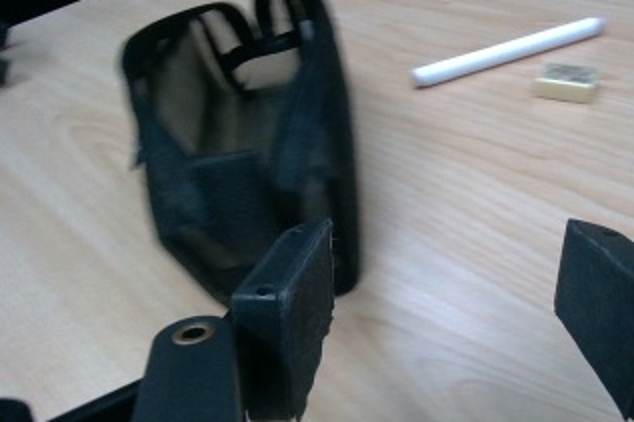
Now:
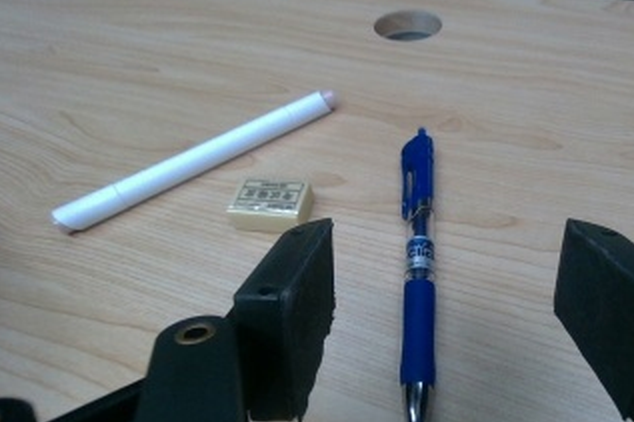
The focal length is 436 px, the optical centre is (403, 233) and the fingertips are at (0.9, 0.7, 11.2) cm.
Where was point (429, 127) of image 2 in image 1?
out of view
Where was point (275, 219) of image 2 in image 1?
[573, 88]
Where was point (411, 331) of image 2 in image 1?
out of view
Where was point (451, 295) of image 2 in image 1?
out of view
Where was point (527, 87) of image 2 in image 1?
out of view
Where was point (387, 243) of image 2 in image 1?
out of view
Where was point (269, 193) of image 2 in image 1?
[569, 71]
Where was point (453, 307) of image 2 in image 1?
out of view
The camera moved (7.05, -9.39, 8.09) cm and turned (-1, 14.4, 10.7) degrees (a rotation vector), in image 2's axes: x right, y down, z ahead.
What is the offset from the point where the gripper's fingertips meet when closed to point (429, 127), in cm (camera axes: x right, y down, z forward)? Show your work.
In image 1: out of view, so can't triangulate
Depth ≈ 23.6 cm
Right of the camera = (x - centre x) · depth / focal length = (429 - 403) · 23.6 / 436 = 1.4 cm
Down from the camera = (y - centre y) · depth / focal length = (127 - 233) · 23.6 / 436 = -5.7 cm
From the fingertips = (right, down, depth) - fingertips = (1.4, -5.7, 23.6) - (0.9, 0.7, 11.2) = (0.5, -6.4, 12.4) cm
If I closed now, would that point be between the fingertips? no
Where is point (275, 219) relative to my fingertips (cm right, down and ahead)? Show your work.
In image 1: (573, 88)
Lens distortion: small
With the camera's turn undone = (573, 88) rotated by (1, -14.4, -10.7) degrees = (429, 70)
Shift in x = 429 - 275 = 154 px
Pixels from centre = 429 - 403 = 26 px
Depth = (focal length · move right - pixels from centre · move ahead) / shift = (436 · 7.05 - 26 · 8.09) / 154 = (3073.8 - 210.34) / 154 = 2863.46 / 154 = 18.6 cm
Right of the camera = (x - centre x) · depth / focal length = (275 - 403) · 18.6 / 436 = -5.5 cm
Down from the camera = (y - centre y) · depth / focal length = (219 - 233) · 18.6 / 436 = -0.6 cm
From the fingertips = (right, down, depth) - fingertips = (-5.5, -0.6, 18.6) - (0.9, 0.7, 11.2) = (-6.4, -1.3, 7.4) cm
If I closed now, would that point be between the fingertips? no
